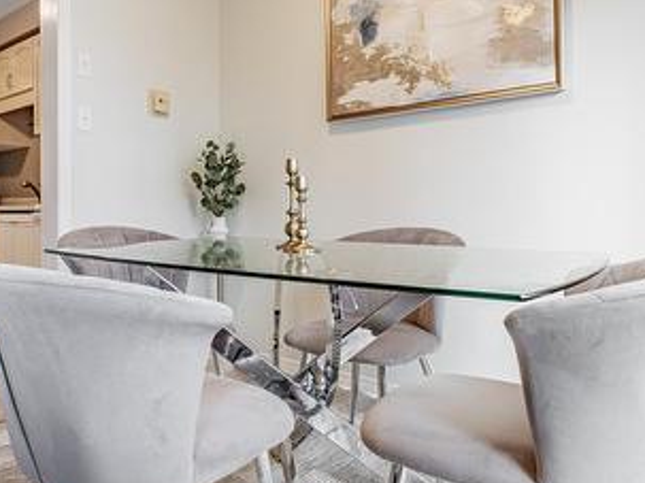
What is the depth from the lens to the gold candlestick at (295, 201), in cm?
170.2
